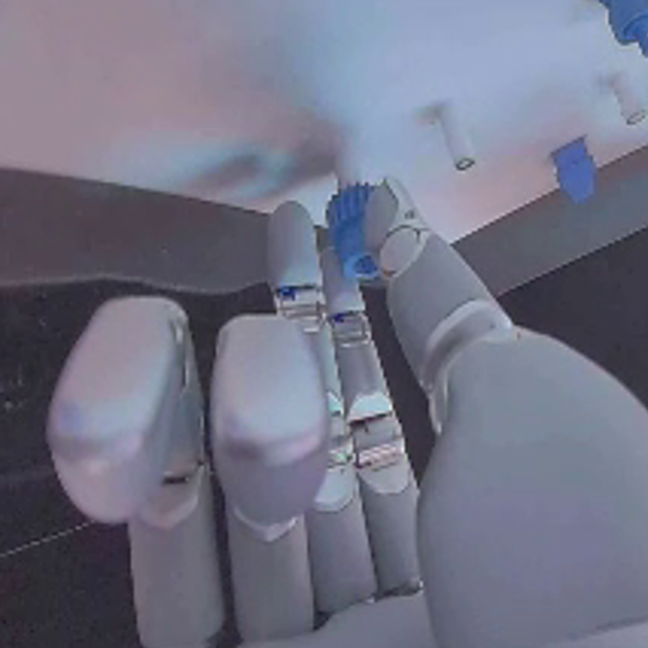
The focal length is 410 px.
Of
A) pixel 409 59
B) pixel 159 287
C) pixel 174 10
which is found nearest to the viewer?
pixel 174 10

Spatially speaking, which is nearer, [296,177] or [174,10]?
[174,10]

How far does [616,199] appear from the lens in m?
0.291

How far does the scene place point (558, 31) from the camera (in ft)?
0.330

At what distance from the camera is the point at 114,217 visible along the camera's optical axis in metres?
0.137

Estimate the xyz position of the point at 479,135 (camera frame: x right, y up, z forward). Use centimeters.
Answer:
(6.1, 6.3, 15.4)

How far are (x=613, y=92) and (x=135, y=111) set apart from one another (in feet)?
0.581

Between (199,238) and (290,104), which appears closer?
(290,104)

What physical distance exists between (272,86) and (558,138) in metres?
0.144

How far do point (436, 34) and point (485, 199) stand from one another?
0.469 ft

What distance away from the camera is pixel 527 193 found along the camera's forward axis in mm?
231

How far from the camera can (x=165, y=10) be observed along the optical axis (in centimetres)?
7.4

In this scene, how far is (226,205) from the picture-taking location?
0.155 metres

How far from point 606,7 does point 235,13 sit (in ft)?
0.322

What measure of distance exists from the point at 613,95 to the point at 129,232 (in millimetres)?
203

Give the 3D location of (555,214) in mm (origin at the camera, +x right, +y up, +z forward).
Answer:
(185, 75, 293)

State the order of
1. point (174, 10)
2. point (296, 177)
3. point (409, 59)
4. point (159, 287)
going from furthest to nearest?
point (159, 287), point (296, 177), point (409, 59), point (174, 10)

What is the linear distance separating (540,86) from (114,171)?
0.473 feet

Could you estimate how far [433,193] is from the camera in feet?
0.646

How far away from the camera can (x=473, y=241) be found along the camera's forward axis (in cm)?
30.5

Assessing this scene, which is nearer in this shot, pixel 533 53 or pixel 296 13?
pixel 296 13

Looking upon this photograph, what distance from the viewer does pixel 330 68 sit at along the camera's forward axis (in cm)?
10.3

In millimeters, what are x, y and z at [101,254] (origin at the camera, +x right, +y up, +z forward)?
(-90, 22, 158)
